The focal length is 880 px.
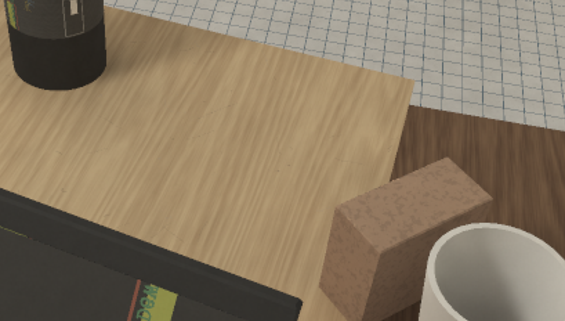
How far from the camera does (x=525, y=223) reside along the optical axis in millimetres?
519

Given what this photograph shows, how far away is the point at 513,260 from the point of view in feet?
1.321

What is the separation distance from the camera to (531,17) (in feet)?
6.806

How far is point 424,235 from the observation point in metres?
0.419

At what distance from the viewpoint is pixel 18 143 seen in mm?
523

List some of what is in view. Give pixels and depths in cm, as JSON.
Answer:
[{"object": "box", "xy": [395, 240], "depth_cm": 41.0}, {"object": "cup", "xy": [495, 299], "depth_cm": 41.8}]

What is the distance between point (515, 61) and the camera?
1940 millimetres

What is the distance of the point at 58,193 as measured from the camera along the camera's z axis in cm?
49.7

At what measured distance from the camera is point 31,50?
0.542 meters
